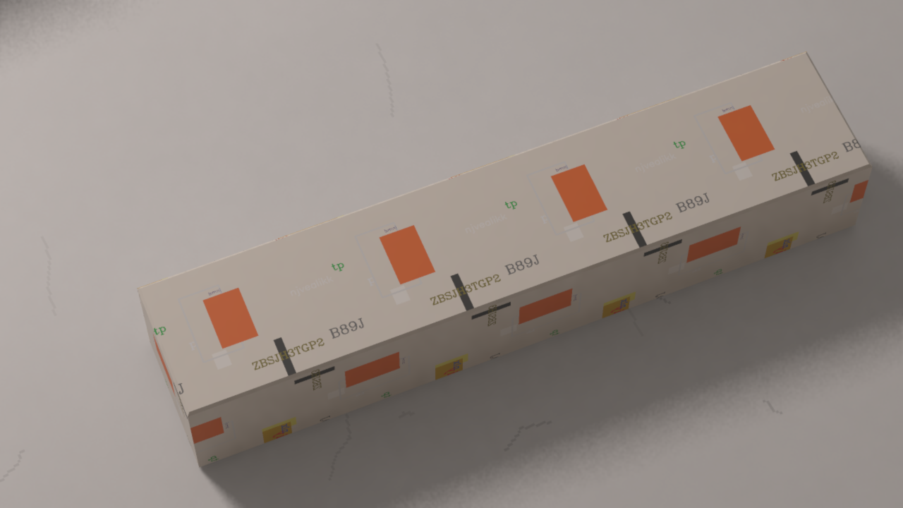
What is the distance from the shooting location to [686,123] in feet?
2.255

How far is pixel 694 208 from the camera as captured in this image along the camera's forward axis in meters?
0.674

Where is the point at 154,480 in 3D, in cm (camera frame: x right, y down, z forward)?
(-8.2, 6.3, 67.3)

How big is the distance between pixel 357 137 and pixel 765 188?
0.414ft

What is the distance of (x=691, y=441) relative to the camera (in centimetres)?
67.9

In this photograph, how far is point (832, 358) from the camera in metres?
0.691

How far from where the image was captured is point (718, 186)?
678mm

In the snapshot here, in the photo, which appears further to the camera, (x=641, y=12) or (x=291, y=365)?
(x=641, y=12)

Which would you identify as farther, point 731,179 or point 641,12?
point 641,12

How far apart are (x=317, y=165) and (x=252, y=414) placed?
94 millimetres

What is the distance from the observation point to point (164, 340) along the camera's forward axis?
655 mm

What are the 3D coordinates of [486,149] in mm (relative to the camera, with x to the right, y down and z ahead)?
(10, -31, 724)

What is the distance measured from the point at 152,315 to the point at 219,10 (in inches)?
5.04

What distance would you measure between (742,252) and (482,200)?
0.258 ft

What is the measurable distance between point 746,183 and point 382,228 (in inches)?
4.02

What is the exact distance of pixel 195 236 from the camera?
2.330 ft

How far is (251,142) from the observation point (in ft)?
2.380

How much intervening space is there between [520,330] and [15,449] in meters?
0.145

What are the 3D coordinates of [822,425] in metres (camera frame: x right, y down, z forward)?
(0.104, 0.048, 0.681)

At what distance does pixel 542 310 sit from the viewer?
26.61 inches
